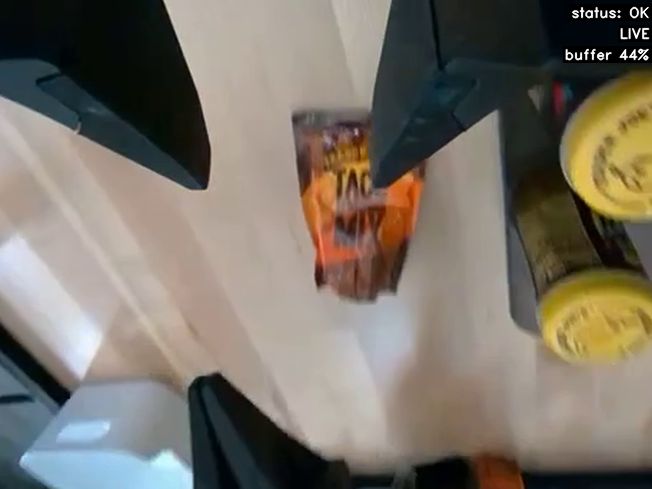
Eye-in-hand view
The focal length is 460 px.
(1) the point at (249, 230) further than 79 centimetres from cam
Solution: no
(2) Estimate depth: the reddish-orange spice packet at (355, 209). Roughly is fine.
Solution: 28 centimetres
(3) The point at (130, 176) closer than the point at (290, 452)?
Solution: no
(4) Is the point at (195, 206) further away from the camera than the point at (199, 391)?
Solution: yes
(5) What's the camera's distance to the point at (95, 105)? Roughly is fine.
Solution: 7 centimetres
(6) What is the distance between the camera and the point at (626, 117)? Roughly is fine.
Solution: 14 centimetres
